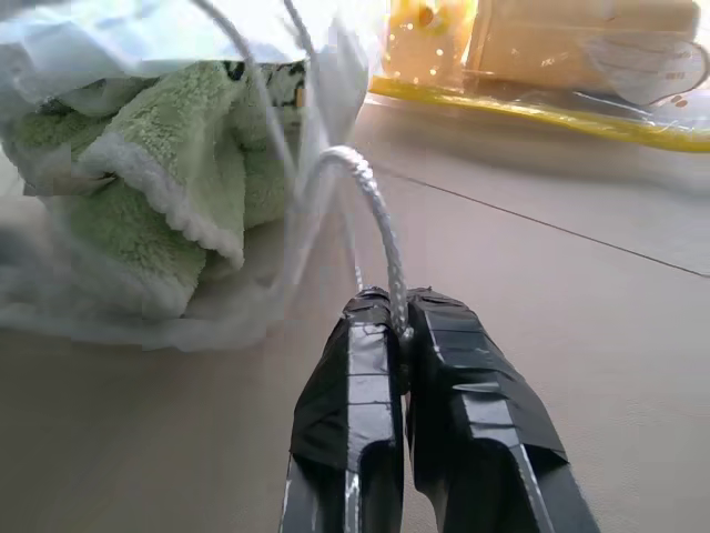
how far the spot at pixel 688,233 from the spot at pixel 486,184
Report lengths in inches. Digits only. 3.6
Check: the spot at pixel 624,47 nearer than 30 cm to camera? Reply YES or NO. YES
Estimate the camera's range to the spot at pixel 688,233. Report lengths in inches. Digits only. 7.7
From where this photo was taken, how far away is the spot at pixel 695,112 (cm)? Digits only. 23.9
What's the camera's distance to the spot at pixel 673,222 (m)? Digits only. 0.201
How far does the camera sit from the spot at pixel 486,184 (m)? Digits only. 0.223
